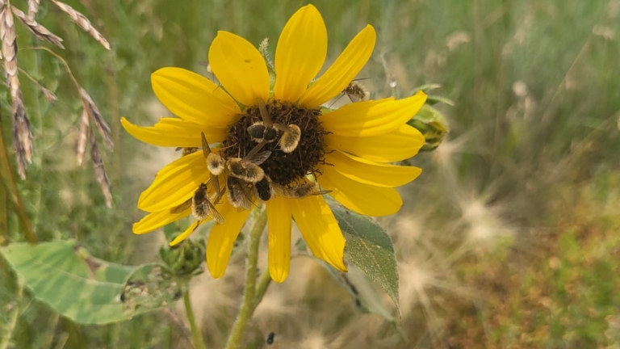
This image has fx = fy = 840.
End to end, the yellow petal at (x=372, y=116) spans about 1.0 in.
To grasp the flower disk florets at (x=279, y=157), the gripper must open about 1.0 in.
The flower disk florets at (x=279, y=157) has a depth from the camera of 8.9 in.
Width-wise, the yellow petal at (x=372, y=116) comes in at 0.4 in.
The true width of the sunflower at (x=288, y=148) is 3.1 in.
